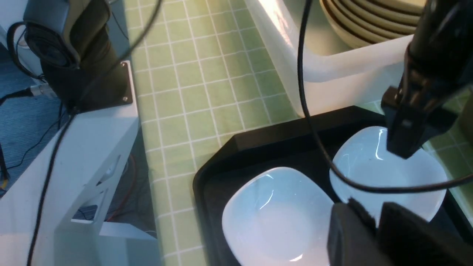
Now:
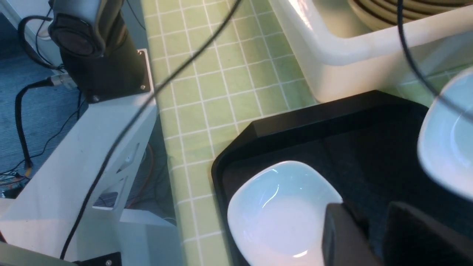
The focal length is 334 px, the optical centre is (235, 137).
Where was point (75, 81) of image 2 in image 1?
[55, 92]
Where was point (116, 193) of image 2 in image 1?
[95, 206]
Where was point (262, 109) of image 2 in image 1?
[244, 123]
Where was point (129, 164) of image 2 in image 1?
[109, 176]
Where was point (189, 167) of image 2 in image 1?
[171, 180]
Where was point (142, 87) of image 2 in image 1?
[125, 99]
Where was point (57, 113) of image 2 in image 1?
[36, 123]
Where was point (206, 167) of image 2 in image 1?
[188, 180]
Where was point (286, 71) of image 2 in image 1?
[268, 85]
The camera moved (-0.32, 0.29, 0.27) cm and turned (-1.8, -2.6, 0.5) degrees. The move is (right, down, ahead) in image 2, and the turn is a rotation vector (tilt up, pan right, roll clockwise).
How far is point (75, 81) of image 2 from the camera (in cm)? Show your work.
Same point in image 1: (55, 92)
Lens distortion: small
Corrected for the turn = (55, 92) rotated by (1.8, 2.6, -0.5) degrees = (73, 84)
Disparity in y = 84 - 81 = 3 px, too small to triangulate
Depth ≈ 42.2 cm
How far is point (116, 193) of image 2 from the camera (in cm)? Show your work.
Same point in image 1: (95, 206)
Lens distortion: small
Corrected for the turn = (95, 206) rotated by (1.8, 2.6, -0.5) degrees = (114, 195)
Disparity in x = 114 - 116 = -2 px, too small to triangulate
Depth ≈ 53.5 cm
